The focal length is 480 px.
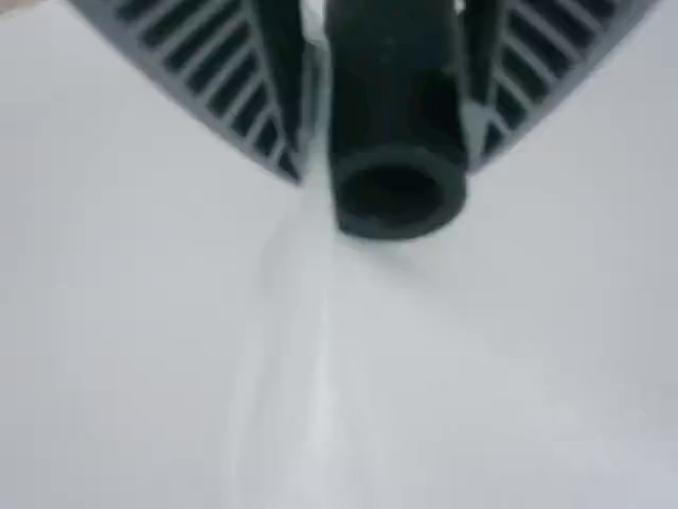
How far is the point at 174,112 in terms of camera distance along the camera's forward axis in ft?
0.54

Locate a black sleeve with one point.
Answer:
(394, 159)

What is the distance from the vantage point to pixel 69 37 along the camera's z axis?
15.4cm

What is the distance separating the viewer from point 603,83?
159 millimetres

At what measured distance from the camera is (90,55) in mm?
157

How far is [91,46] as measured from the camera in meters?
0.15
